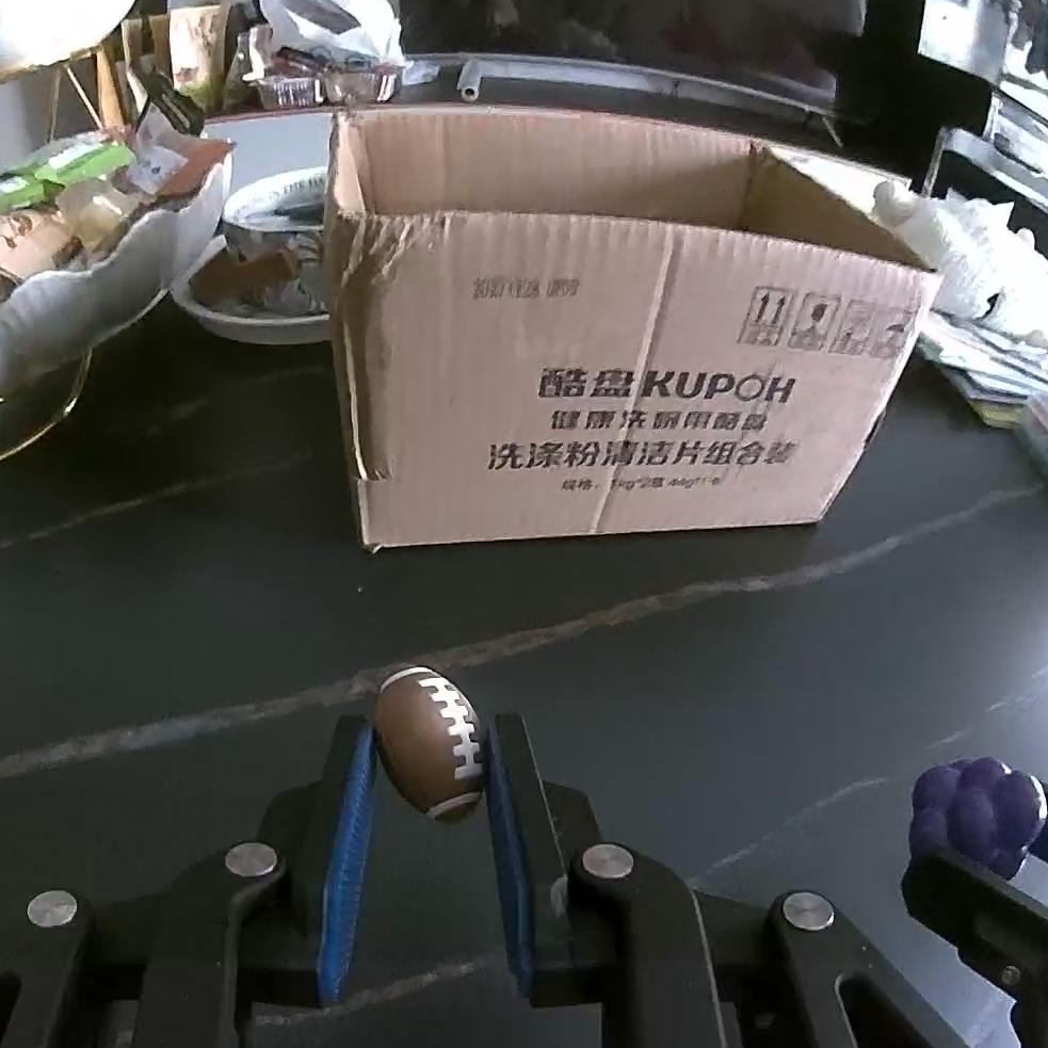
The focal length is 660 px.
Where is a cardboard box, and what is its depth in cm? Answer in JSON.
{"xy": [595, 323], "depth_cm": 20.0}
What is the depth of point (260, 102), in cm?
110.2
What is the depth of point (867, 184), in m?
1.070
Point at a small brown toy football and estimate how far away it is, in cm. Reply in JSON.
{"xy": [429, 727], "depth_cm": 11.5}
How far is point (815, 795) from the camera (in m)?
0.211
